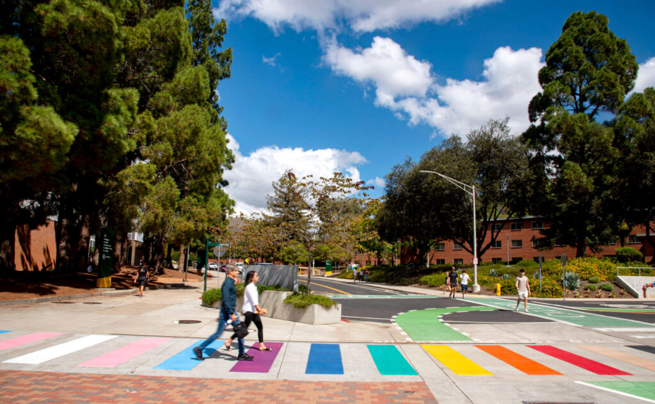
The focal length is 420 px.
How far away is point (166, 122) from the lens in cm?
2164

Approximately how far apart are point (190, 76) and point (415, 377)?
20.9 m

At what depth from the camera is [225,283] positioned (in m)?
7.84

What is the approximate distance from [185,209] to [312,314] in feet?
54.9

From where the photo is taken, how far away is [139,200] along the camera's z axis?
64.5 feet

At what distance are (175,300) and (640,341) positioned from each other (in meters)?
16.6

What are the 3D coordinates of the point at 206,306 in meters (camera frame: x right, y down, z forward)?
(-4.50, 3.89, 15.71)

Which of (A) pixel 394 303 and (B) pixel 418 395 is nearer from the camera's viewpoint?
(B) pixel 418 395

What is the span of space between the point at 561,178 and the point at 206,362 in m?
33.8

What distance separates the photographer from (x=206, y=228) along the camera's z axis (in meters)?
25.6

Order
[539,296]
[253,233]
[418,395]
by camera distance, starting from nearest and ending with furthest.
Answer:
[418,395], [253,233], [539,296]

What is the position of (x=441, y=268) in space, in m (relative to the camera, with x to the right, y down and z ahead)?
(10.96, 6.42, 40.66)

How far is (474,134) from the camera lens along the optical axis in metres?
36.3

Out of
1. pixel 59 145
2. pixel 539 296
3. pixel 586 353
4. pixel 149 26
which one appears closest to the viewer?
pixel 586 353

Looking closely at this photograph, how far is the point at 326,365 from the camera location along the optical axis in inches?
294

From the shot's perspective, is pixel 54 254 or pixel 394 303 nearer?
pixel 394 303

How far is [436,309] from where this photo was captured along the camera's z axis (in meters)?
17.4

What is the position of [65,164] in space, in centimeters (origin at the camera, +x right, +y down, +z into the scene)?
(-974, -140, 1566)

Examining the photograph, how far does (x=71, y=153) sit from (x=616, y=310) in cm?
2338

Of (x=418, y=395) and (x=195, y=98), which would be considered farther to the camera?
(x=195, y=98)

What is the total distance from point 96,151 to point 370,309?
12.5 metres

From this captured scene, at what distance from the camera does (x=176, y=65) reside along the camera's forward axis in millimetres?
23469

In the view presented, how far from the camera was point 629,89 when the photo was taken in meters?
34.7
